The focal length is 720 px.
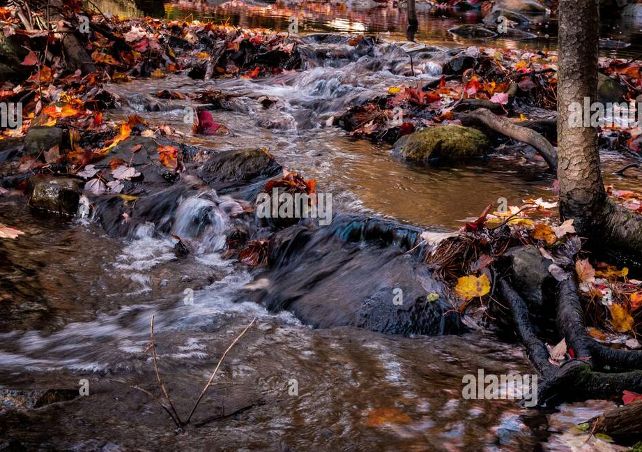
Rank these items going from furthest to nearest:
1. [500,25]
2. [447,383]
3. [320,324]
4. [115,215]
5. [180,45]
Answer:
[500,25] → [180,45] → [115,215] → [320,324] → [447,383]

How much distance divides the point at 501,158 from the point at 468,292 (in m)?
3.17

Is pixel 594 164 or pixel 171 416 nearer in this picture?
pixel 171 416

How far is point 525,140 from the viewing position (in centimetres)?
587

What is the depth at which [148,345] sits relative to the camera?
367cm

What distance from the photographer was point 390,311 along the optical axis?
4005 mm

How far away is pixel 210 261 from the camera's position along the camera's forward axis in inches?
195

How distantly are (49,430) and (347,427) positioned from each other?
120cm

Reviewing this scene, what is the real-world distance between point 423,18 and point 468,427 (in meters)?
15.7

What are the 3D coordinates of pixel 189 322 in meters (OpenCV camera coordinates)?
(-0.74, 0.54, 4.00)

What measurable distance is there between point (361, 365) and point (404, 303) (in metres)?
0.61

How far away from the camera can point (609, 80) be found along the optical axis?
8.41 meters

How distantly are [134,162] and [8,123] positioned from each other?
2.01 metres

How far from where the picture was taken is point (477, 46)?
40.7 ft

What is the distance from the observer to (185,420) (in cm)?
296

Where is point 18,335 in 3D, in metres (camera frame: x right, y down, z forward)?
(-1.60, 0.58, 3.73)

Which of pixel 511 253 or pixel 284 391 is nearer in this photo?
pixel 284 391

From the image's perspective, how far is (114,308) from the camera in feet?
13.6

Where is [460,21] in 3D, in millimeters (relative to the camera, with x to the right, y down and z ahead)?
(3315, -4874, 17312)

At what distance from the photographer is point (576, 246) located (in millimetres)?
4198

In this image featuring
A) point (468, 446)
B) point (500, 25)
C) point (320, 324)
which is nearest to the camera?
point (468, 446)

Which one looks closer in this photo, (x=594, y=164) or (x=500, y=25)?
(x=594, y=164)

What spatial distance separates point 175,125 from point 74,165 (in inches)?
60.8
